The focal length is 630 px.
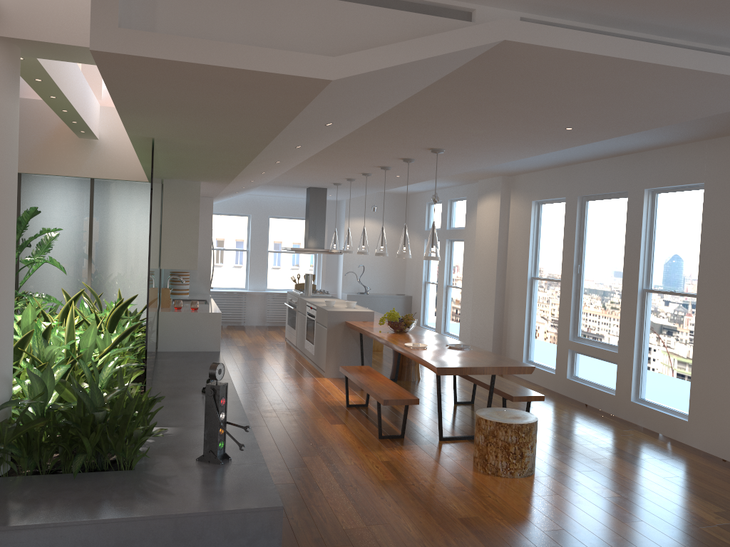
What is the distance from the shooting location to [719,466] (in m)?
5.08

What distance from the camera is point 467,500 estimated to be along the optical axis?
414 cm

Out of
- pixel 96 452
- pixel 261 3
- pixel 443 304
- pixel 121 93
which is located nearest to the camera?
pixel 261 3

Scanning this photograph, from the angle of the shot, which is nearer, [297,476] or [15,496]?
[15,496]

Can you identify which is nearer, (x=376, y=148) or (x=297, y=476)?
(x=297, y=476)

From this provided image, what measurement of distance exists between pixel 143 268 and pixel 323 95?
211 inches

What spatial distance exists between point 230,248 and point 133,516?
9.70 m

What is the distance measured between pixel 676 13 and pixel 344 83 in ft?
4.89

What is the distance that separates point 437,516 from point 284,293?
892 cm

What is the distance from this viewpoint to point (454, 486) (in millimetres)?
4377

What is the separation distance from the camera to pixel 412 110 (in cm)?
409

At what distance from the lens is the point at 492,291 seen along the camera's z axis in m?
8.90

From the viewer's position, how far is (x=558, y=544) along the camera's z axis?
3562 millimetres

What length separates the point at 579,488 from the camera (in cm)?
445

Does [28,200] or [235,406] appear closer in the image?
[235,406]

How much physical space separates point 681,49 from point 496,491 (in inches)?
116

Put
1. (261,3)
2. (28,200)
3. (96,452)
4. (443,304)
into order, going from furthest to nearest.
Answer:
(443,304) → (28,200) → (96,452) → (261,3)

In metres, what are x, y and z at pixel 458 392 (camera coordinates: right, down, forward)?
(1.07, 1.38, 7.29)

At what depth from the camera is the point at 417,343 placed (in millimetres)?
6044

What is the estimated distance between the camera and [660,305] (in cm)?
612

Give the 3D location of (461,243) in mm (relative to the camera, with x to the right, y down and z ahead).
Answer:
(1602, -502, 10483)

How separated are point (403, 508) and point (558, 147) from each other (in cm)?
312

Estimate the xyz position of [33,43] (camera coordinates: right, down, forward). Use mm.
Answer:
(-1681, -1167, 3210)
